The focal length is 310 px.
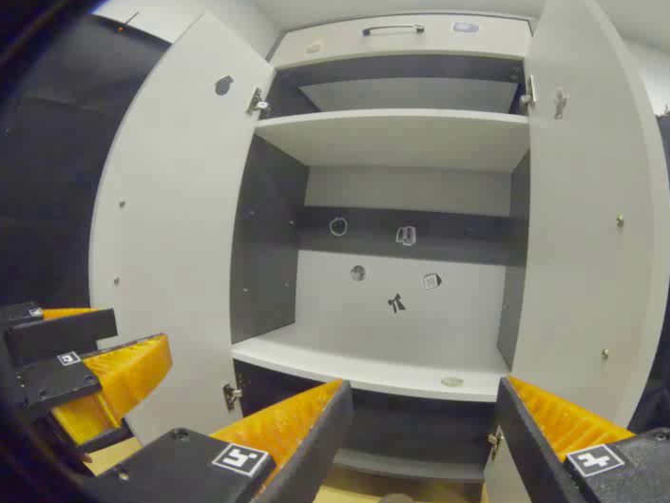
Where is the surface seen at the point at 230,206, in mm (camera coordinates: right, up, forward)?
(-190, 89, 517)

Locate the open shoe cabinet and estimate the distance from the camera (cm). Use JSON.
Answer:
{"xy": [399, 139], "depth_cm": 52.9}

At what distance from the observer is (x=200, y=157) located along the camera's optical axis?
1.392ft

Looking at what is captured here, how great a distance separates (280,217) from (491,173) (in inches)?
19.63

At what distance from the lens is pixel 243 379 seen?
1.733 feet

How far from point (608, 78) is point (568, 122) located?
96 mm

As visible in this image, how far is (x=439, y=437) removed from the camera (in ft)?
1.546

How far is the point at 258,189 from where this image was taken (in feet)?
1.959

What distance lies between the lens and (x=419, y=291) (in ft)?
2.148

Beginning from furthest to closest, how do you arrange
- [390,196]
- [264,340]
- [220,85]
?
[390,196], [264,340], [220,85]

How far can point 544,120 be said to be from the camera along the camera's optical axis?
28.3 cm

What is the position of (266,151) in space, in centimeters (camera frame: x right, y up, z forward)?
(-15.6, 23.4, 60.4)

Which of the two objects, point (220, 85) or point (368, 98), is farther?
point (368, 98)

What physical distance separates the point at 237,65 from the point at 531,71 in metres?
0.497

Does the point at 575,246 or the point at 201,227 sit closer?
the point at 575,246

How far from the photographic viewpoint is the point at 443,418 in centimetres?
54.5

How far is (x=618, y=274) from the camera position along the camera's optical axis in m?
0.125

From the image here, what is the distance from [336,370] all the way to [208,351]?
218mm
